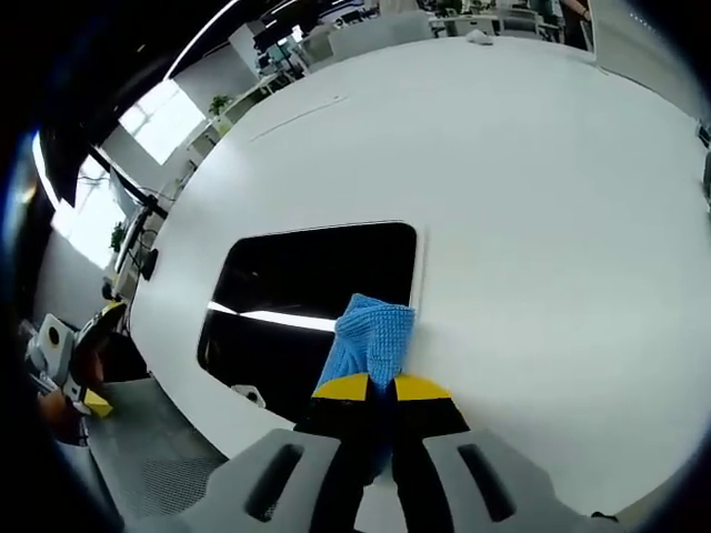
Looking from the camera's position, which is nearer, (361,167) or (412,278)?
(412,278)

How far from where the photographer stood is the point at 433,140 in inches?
8.43

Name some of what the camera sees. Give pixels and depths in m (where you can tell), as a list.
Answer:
- mirror (317, 283)
- cloth (369, 339): 0.104 m

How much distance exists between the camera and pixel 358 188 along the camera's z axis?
0.22 metres

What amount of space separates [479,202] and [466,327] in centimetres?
9.6

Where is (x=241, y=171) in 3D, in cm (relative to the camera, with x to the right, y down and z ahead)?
(-25.4, -19.5, 38.5)

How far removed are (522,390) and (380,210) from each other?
6.65 inches

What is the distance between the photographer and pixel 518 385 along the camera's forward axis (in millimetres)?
99

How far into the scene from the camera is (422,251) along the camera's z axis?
0.513ft

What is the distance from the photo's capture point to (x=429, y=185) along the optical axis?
0.19 metres

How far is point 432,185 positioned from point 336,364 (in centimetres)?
15.7

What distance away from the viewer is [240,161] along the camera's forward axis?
42.5 cm

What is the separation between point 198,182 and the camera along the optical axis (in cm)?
55.2

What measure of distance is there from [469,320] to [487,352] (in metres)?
0.02

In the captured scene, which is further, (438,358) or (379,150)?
(379,150)

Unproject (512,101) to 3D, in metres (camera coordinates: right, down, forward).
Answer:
(0.196, -0.229, 0.210)

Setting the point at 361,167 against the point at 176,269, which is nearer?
the point at 361,167

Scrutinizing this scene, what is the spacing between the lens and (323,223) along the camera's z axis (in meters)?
0.21
